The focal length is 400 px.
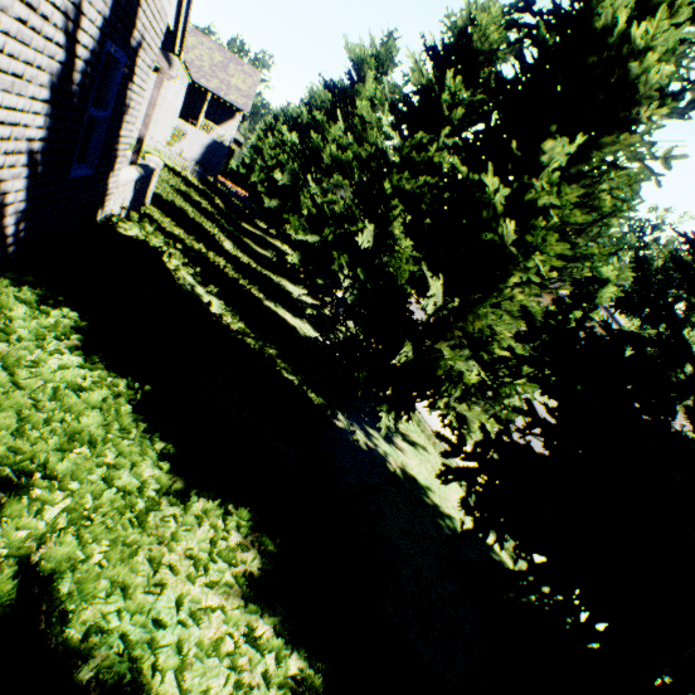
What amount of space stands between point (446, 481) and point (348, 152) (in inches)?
616

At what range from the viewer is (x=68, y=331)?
11.7 ft

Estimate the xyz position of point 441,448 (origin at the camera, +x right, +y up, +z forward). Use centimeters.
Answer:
(220, -237, 940)

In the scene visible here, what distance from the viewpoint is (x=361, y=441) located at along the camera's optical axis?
22.9 ft

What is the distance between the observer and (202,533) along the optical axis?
116 inches

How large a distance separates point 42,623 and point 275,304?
10946mm

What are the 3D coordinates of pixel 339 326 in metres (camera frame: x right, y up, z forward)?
(-0.29, 0.79, 15.32)

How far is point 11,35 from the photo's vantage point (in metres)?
2.76

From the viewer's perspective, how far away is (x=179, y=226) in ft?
46.8

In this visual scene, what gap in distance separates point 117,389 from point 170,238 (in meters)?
8.86

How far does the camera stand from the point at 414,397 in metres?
8.00

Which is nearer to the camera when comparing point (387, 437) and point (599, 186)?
point (599, 186)

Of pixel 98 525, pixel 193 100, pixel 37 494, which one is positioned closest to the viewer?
pixel 37 494

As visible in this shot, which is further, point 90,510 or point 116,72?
point 116,72

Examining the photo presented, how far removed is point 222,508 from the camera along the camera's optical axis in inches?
126

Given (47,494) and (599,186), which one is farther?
(599,186)

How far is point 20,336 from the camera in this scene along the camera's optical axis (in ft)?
10.1

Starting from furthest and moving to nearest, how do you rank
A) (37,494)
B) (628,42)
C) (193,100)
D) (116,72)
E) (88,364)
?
(193,100)
(628,42)
(116,72)
(88,364)
(37,494)

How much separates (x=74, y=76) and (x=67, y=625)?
4713mm

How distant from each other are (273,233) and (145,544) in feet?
98.5

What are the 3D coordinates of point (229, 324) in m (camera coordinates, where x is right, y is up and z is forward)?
(-2.11, 0.42, 7.25)

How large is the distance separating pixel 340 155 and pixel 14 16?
14781mm

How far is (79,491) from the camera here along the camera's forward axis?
2.36 m
